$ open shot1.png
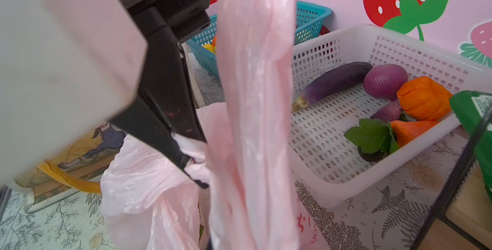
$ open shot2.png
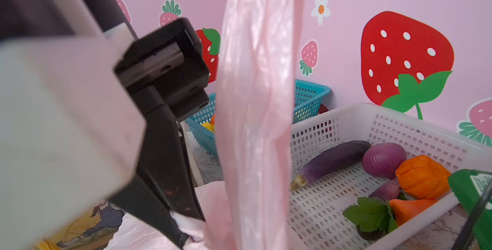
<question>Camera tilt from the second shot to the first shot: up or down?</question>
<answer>down</answer>
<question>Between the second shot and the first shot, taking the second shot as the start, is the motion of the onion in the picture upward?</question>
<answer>yes</answer>
